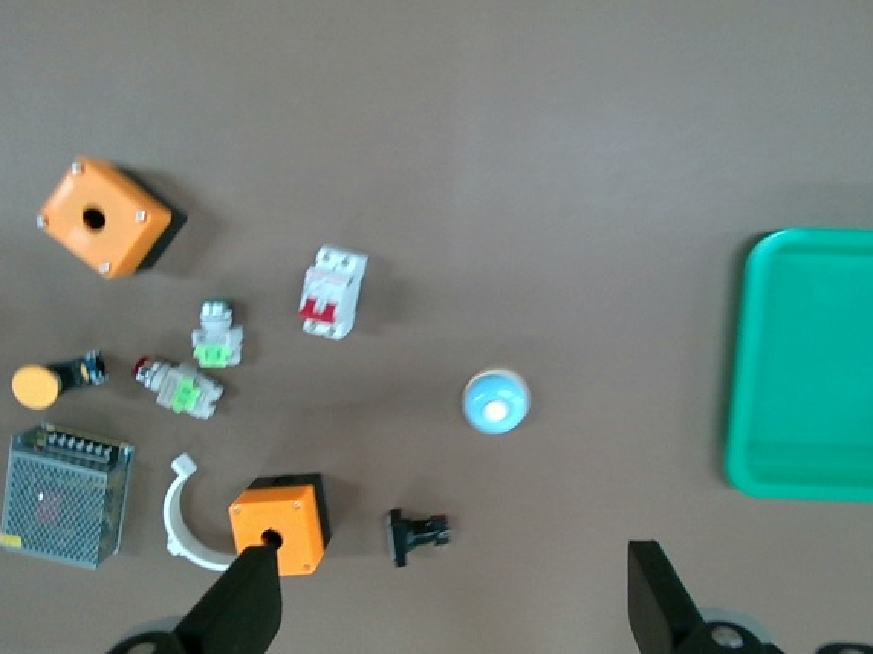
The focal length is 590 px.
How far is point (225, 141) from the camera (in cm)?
55.7
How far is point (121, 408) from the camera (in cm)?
61.2
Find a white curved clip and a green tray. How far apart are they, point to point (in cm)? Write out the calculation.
White curved clip: pixel (181, 543), depth ≈ 61.3 cm
Green tray: pixel (853, 404), depth ≈ 59.2 cm
Difference in the image plane ≈ 70.5 cm
Depth difference = 61.3 − 59.2 = 2.1 cm
Straight-line distance = √(difference in the image plane² + depth difference²) = √(70.5² + 2.1²) = 70.5 cm
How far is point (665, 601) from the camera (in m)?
0.119
